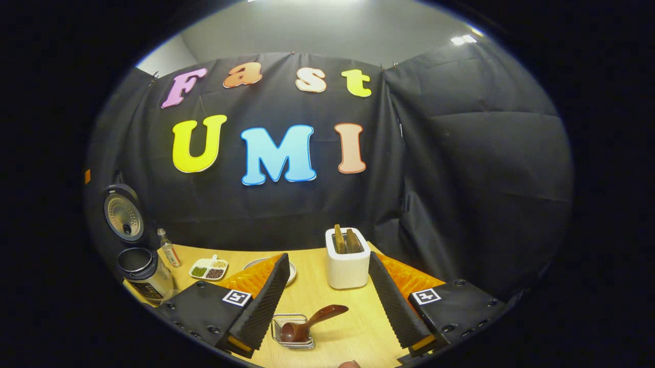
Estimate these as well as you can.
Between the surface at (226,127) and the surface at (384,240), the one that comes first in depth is the surface at (226,127).
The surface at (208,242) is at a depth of 63.6 centimetres.
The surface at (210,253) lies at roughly 56.4 centimetres from the camera.
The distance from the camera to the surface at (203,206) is 62.3 centimetres.
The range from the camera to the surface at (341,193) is 83.6 centimetres.
